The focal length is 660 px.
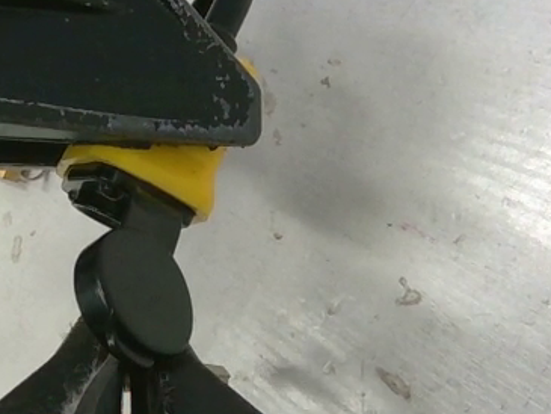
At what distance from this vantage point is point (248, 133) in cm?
13.0

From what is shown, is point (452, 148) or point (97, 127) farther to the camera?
point (452, 148)

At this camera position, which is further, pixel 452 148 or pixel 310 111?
pixel 310 111

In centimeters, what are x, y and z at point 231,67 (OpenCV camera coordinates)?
(-0.9, -2.7, 12.9)

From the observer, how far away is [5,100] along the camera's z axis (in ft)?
0.324

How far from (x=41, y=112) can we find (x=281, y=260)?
0.116m

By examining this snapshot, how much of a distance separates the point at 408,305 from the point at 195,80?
94mm

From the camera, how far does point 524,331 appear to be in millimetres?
170

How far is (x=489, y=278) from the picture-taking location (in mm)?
177

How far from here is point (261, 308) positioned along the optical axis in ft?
0.680

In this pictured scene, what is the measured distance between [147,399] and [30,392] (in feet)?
0.061

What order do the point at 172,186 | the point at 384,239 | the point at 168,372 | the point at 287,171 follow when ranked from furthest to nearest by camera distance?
the point at 287,171, the point at 384,239, the point at 172,186, the point at 168,372

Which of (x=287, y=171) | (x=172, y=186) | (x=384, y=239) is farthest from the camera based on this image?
(x=287, y=171)

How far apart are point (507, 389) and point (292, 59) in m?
0.117

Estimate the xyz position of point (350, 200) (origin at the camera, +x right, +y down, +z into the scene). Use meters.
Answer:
(0.021, -0.002, 0.200)

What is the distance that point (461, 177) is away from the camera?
18.6cm

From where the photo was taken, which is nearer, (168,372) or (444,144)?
(168,372)

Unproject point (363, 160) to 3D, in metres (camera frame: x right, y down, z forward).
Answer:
(0.024, -0.013, 0.201)

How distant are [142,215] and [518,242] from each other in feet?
0.324

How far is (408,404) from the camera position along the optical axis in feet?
0.589

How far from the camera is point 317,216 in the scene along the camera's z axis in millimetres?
204

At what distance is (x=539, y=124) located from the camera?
0.590 feet
